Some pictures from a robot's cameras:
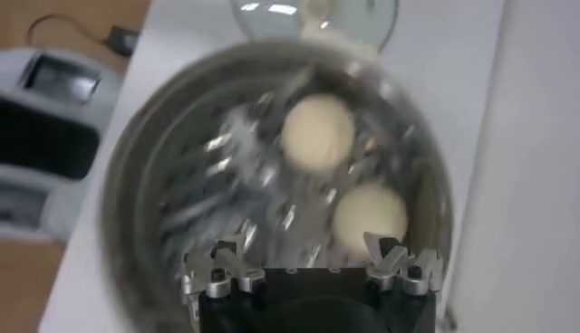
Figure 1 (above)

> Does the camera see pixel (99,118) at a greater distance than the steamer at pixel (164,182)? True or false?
true
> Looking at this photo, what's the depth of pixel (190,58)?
roughly 46.2cm
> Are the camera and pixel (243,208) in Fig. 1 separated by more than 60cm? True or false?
false
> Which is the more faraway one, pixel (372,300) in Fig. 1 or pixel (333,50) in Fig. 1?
pixel (333,50) in Fig. 1
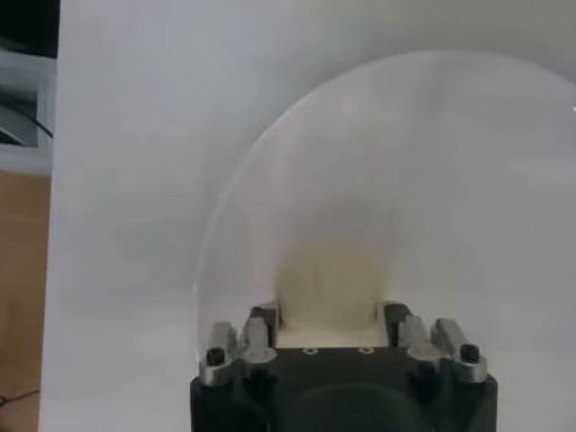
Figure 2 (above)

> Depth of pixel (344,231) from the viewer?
roughly 24.2cm
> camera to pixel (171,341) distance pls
roughly 24.9cm
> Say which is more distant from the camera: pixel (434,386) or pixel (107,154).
pixel (107,154)
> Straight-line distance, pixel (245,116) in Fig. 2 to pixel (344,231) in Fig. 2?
roughly 9.5cm
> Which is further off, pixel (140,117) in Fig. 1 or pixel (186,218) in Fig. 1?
pixel (186,218) in Fig. 1
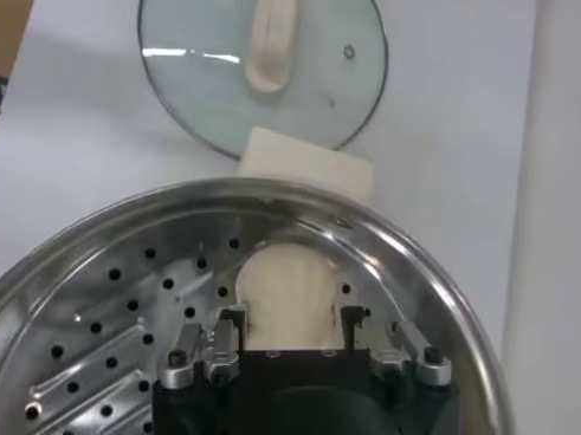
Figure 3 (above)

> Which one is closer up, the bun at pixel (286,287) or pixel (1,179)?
the bun at pixel (286,287)
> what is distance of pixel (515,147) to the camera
roughly 51.1cm
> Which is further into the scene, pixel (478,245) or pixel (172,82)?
pixel (478,245)
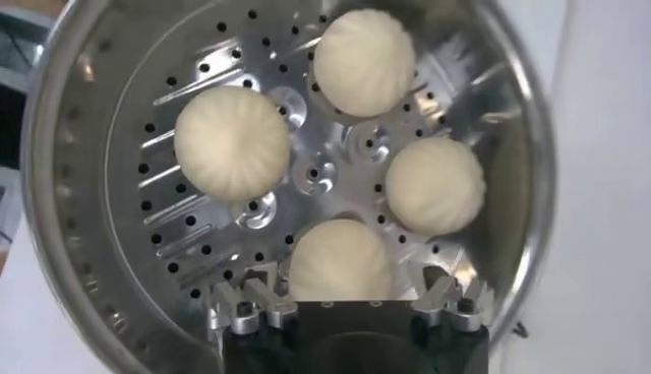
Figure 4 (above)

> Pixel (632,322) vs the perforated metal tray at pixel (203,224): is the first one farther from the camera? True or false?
true
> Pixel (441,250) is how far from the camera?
roughly 26.8cm
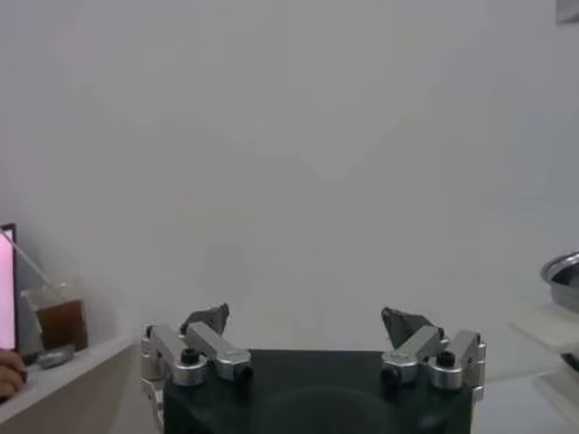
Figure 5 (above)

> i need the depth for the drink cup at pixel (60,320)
roughly 65.0cm
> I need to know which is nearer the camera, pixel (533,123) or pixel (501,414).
pixel (501,414)
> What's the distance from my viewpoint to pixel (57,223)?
roughly 73.3cm
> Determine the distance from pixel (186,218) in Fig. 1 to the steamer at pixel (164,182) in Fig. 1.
roughly 4.2cm
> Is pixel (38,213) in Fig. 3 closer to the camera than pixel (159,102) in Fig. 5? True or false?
true
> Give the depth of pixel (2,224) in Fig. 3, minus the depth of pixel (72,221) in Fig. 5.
-37.1cm
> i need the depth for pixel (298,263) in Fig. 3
roughly 24.4cm
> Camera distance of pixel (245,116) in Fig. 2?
roughly 24.6cm
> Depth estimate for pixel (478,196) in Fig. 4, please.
roughly 22.9cm
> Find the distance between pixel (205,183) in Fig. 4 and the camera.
roughly 20.5cm
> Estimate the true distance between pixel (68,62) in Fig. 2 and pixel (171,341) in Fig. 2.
roughly 18.4cm
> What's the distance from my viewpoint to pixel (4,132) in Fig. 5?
roughly 74.0cm
